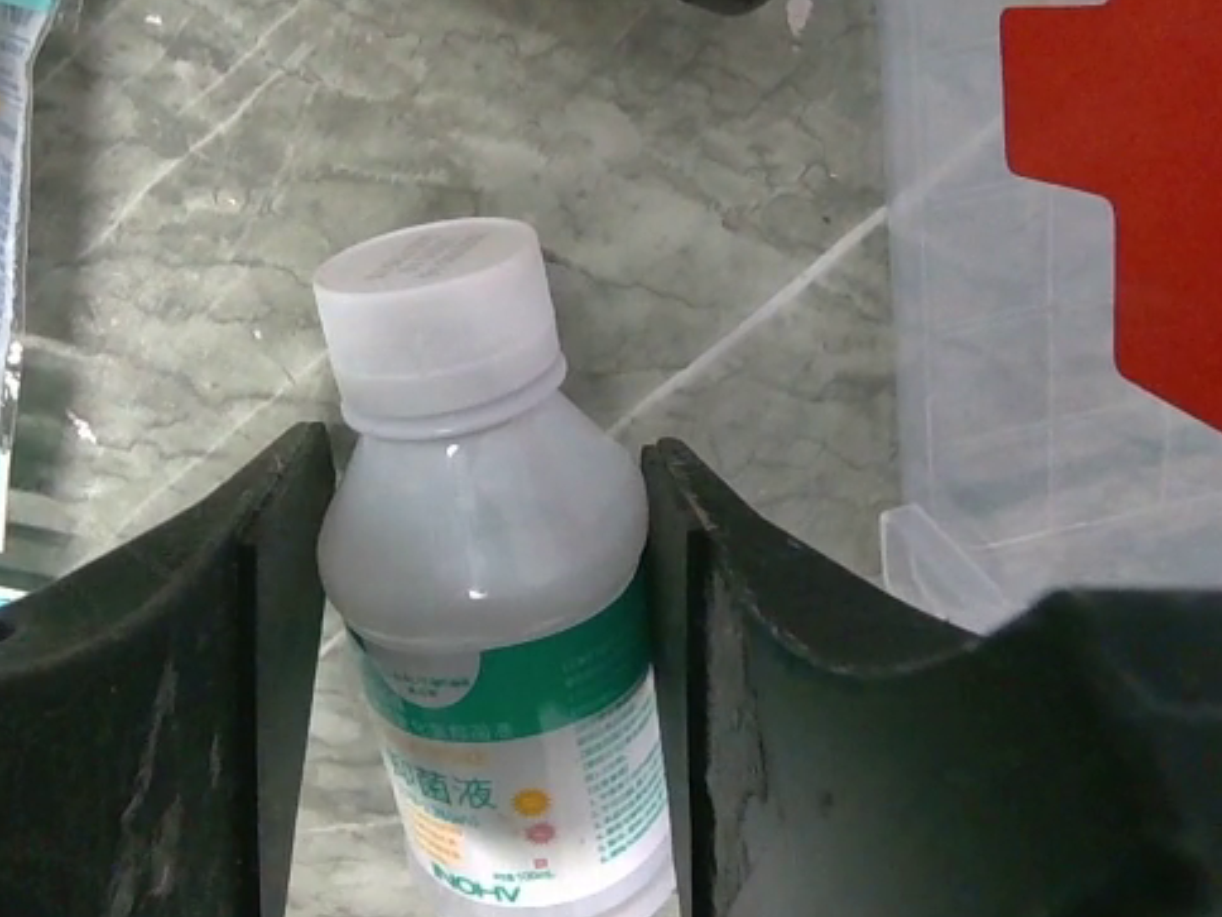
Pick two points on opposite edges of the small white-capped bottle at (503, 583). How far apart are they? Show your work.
Physical span: about 3.9 cm
Edges: (332, 596), (639, 574)
Apparent span = sqrt((639 - 332)^2 + (596 - 574)^2) = 308 px
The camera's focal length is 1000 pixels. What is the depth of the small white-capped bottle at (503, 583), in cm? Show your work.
Distance = focal length * physical span / apparent span = 1000 * 3.9 / 308 = 12.7 cm
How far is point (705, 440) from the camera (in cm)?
16.4
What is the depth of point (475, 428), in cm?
12.0
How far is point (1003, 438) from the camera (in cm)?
17.0
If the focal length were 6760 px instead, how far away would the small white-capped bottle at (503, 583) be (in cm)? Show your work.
Distance = focal length * physical span / apparent span = 6760 * 3.9 / 308 = 85.6 cm
